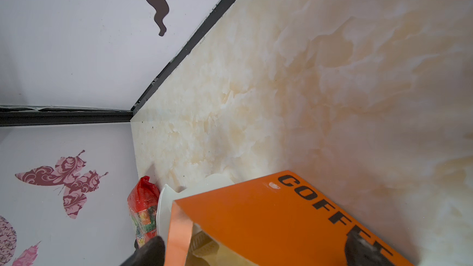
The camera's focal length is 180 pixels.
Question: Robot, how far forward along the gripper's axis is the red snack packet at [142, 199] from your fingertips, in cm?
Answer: 26.8 cm.

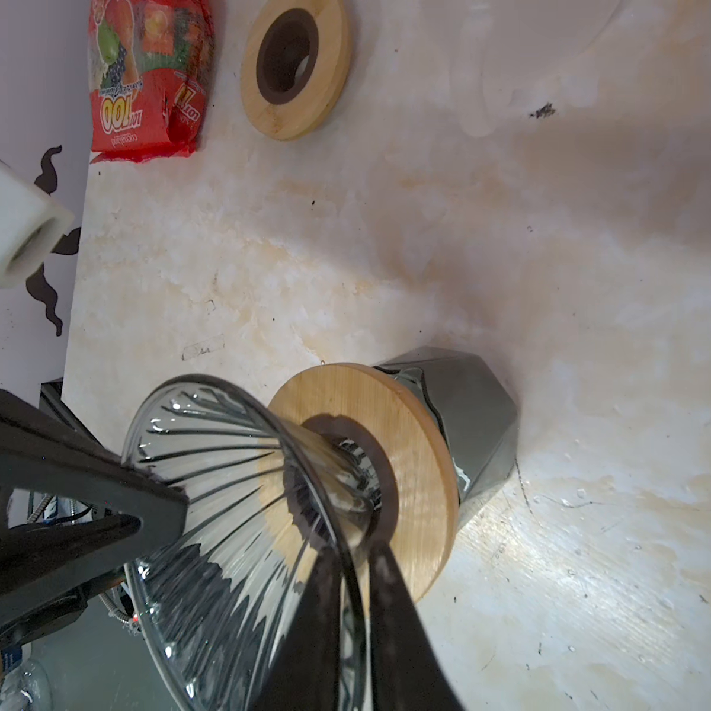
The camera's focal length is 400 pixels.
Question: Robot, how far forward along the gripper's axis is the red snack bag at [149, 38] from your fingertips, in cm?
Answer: 36.0 cm.

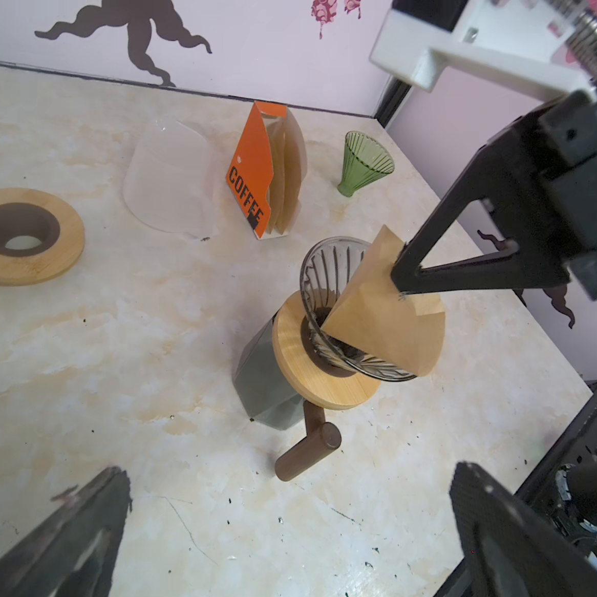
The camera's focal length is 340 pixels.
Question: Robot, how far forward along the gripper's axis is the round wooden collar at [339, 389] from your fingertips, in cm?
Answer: 13.9 cm.

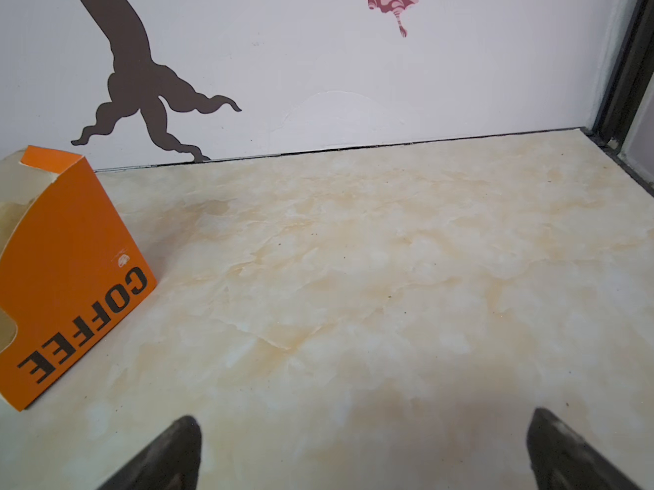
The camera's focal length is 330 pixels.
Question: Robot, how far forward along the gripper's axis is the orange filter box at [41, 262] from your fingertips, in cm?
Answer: 11.3 cm.

